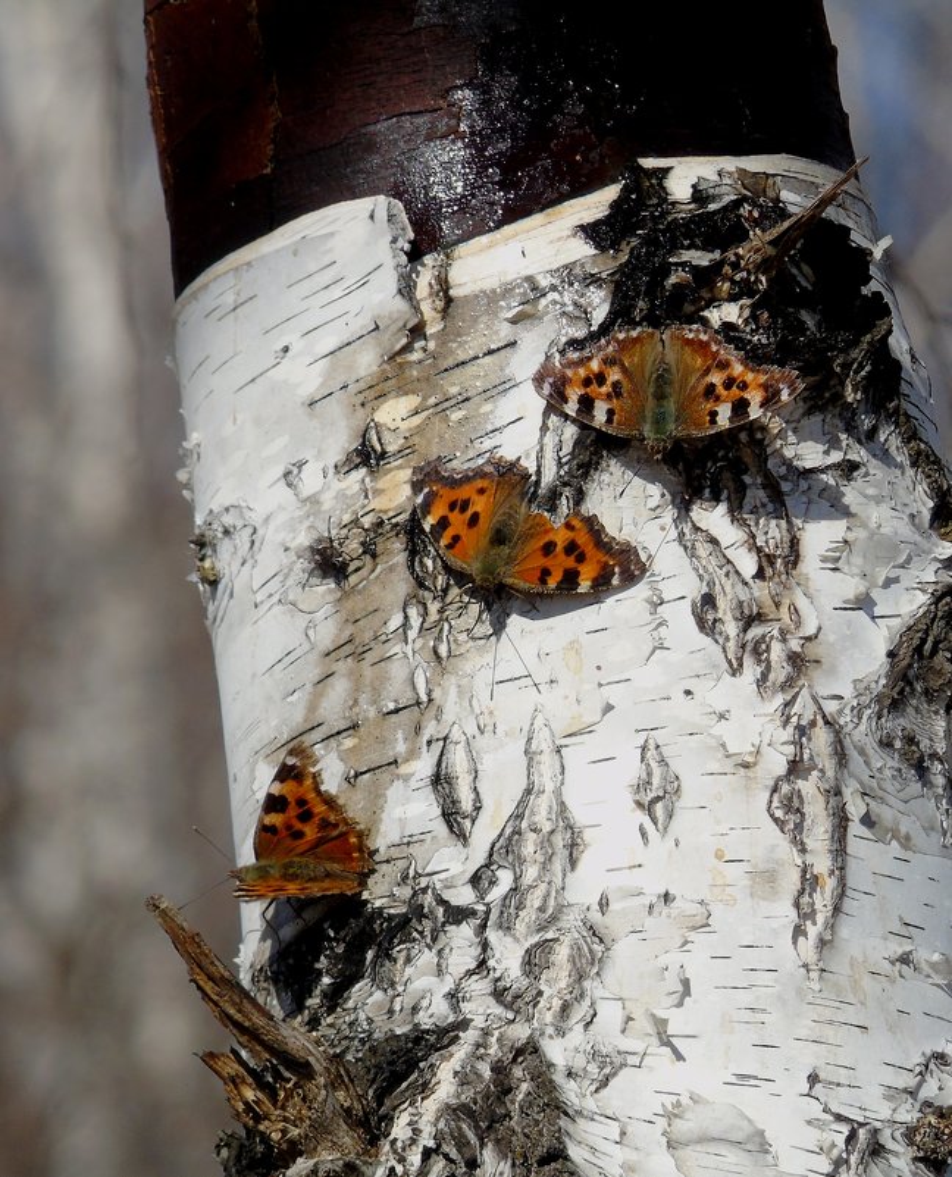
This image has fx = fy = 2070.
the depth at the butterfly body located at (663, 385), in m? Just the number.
0.42

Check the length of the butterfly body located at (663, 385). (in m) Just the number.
0.06

